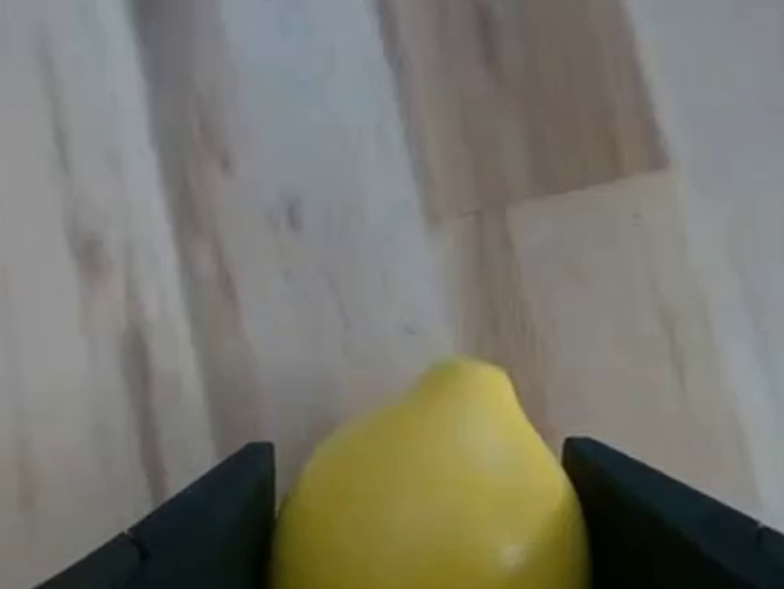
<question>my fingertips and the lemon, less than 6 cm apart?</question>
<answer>Yes</answer>
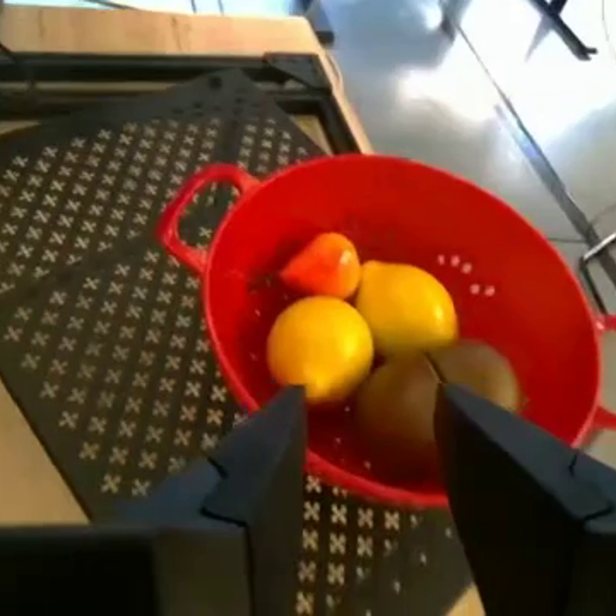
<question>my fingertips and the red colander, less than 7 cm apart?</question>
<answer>No</answer>
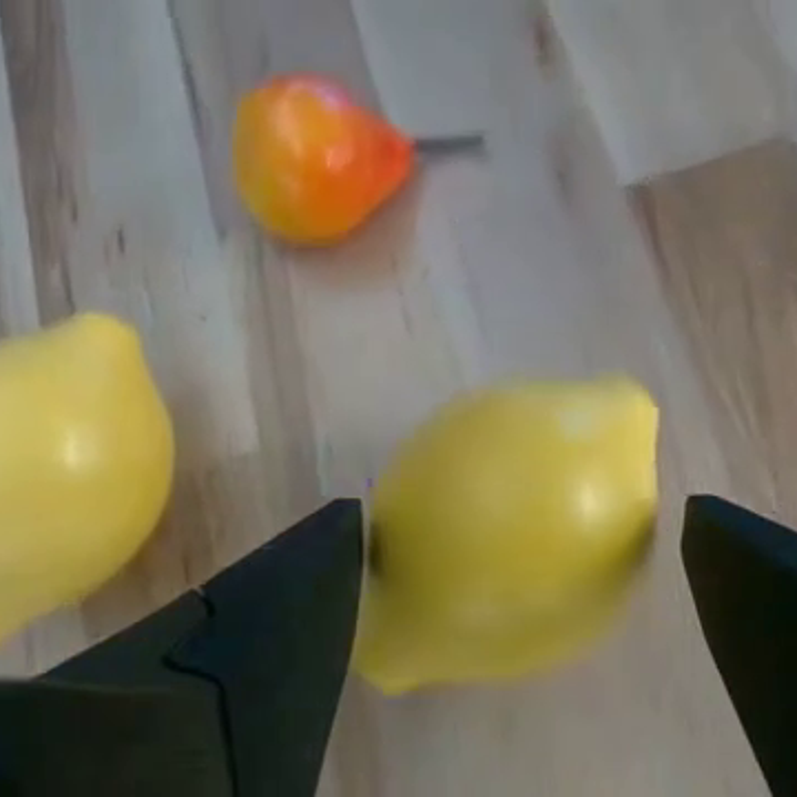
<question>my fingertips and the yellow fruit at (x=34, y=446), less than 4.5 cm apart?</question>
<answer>No</answer>
